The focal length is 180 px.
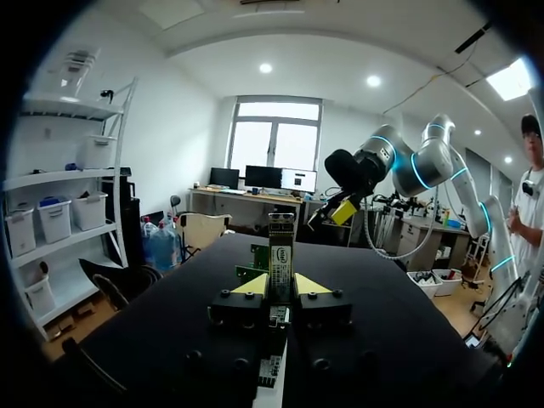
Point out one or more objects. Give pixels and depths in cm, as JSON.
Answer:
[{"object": "optical module", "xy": [280, 246], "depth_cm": 10.5}]

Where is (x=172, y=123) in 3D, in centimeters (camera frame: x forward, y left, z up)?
(199.7, 152.2, 119.2)

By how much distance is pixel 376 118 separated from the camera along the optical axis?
2.675 meters

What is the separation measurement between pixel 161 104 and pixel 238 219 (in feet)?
7.696

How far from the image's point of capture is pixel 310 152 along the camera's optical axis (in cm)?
303.2

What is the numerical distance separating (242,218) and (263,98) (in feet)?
7.641

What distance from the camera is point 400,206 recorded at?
5.943ft

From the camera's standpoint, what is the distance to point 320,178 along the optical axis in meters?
3.005

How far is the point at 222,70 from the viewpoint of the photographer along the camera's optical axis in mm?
1987

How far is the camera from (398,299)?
0.334 m

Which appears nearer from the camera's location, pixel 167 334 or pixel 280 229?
pixel 280 229

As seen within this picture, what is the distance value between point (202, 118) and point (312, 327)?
333.2cm

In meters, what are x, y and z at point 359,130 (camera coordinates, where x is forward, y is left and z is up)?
(2.769, -1.407, 1.384)

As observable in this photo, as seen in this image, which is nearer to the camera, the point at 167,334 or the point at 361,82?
the point at 167,334

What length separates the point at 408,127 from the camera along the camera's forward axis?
2364mm

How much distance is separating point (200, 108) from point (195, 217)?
2203 millimetres

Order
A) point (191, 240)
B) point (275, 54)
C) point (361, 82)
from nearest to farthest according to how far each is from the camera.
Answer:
point (191, 240), point (275, 54), point (361, 82)

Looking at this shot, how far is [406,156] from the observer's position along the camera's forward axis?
1.170 feet
